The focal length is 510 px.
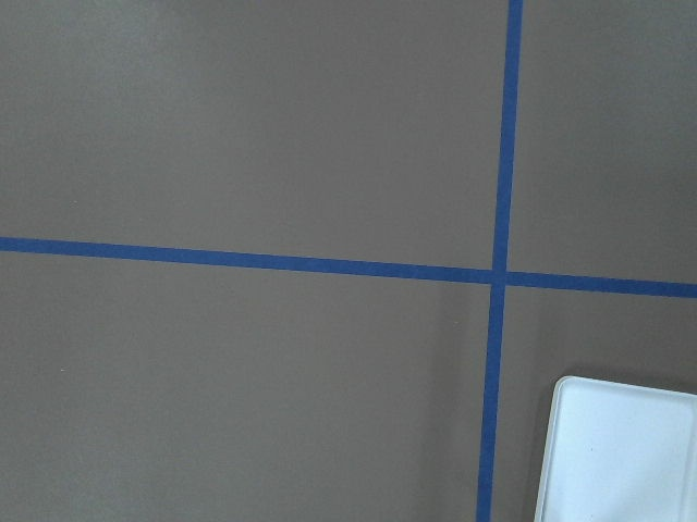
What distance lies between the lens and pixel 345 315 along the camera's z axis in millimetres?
361

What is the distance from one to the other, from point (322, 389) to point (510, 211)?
18.3 centimetres

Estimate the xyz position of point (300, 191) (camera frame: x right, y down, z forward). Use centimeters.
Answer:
(-3.5, -5.2, 36.3)

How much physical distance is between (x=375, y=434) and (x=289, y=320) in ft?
0.332

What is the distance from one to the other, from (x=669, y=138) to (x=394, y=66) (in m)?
0.200

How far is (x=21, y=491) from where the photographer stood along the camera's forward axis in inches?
14.42

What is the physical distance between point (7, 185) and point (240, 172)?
0.569ft

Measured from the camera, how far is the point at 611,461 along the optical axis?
348 mm

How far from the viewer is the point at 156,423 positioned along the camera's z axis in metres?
0.364

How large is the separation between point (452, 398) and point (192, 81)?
11.61 inches

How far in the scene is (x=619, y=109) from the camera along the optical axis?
357 mm

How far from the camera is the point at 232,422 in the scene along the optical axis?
14.26 inches

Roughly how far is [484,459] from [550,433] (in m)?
0.049

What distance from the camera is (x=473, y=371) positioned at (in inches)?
14.05

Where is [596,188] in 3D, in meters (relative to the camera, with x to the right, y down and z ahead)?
(0.174, -0.053, 0.356)

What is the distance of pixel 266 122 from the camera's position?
14.38 inches

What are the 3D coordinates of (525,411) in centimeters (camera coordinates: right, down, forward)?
(12.4, 10.4, 35.5)

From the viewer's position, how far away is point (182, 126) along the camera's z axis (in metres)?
0.367
